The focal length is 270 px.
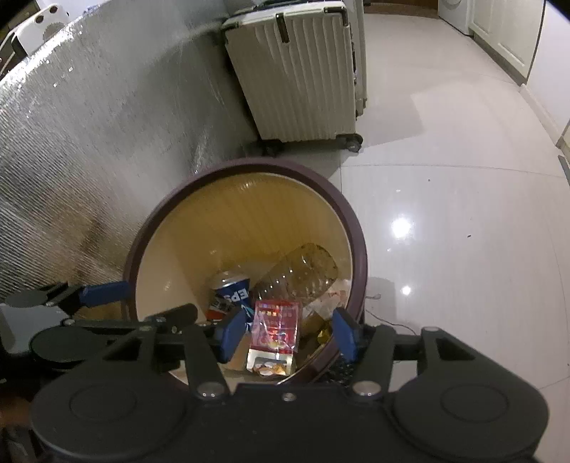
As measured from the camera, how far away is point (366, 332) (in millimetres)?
97

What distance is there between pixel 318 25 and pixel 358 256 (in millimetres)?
628

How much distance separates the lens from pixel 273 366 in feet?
0.890

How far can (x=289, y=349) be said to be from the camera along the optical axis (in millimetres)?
286

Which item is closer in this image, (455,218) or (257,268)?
(257,268)

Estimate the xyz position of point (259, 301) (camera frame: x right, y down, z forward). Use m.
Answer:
(-0.039, 0.067, 0.326)

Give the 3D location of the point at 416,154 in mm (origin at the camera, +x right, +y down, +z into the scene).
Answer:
(450, -335, 841)

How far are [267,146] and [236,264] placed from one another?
650mm

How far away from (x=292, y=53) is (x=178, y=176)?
0.464 m

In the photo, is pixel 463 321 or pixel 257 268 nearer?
pixel 257 268

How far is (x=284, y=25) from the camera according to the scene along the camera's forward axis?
49.4 cm

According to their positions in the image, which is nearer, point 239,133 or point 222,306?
point 222,306

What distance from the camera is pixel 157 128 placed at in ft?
1.201

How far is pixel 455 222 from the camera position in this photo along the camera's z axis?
27.96 inches

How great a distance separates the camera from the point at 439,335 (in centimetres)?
8.0

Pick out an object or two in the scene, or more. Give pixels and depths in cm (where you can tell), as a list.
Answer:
- cream ribbed suitcase (299,74): 64.1 cm
- clear plastic bottle (299,272)
- silver foil-covered wall (89,142): 23.4 cm

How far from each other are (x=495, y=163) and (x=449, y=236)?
431 mm

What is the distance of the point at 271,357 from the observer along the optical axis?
279mm
